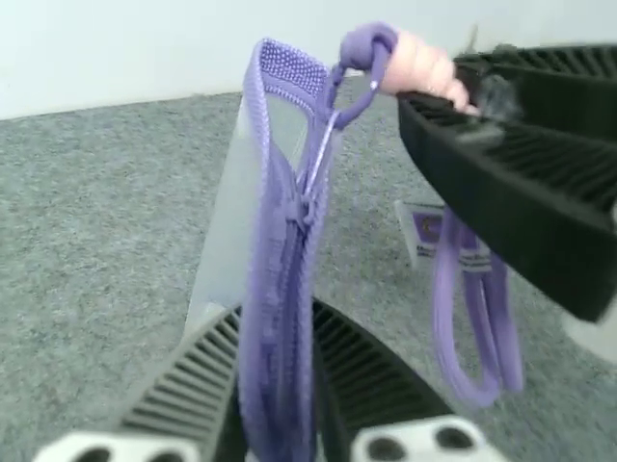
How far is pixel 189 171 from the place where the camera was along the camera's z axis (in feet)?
1.273

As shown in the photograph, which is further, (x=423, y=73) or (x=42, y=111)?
(x=42, y=111)

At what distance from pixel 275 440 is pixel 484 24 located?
25.80 inches

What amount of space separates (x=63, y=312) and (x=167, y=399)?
24.5 cm

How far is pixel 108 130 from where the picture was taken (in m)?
0.397

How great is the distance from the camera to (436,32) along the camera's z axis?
1.869ft

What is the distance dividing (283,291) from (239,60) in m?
0.401

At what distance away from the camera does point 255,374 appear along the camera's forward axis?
0.318 ft

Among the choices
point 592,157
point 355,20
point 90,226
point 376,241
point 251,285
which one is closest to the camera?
point 592,157

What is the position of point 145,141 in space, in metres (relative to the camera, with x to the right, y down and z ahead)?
(-0.148, -0.082, 0.399)

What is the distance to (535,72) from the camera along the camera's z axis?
0.110 metres

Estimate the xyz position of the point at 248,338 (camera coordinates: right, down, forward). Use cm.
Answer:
(-1.4, 2.5, 10.1)

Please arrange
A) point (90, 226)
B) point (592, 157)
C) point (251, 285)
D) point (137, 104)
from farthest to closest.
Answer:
point (137, 104)
point (90, 226)
point (251, 285)
point (592, 157)

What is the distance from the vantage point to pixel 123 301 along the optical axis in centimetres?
30.2

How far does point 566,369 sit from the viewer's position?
344 millimetres

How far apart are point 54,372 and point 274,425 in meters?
0.225

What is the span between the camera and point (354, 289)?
349 millimetres

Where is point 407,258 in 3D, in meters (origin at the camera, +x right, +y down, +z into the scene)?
(0.088, 0.024, 0.382)

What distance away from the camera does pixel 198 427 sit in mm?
79

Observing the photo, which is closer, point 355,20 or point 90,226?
point 90,226

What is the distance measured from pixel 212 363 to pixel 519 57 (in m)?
0.110

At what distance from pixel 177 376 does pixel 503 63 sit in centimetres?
11.2
